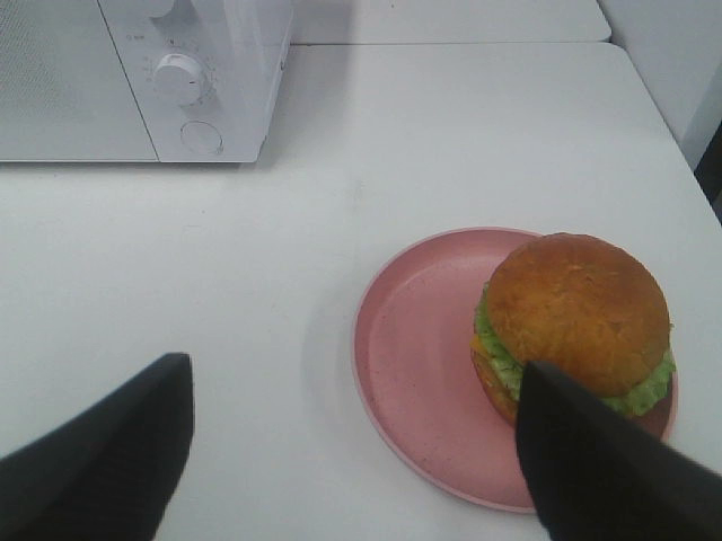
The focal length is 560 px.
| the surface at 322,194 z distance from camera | 50.7cm |
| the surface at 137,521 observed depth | 8.9cm |
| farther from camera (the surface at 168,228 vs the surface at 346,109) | the surface at 346,109 |
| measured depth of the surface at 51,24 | 42.0cm |
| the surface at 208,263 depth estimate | 46.0cm |
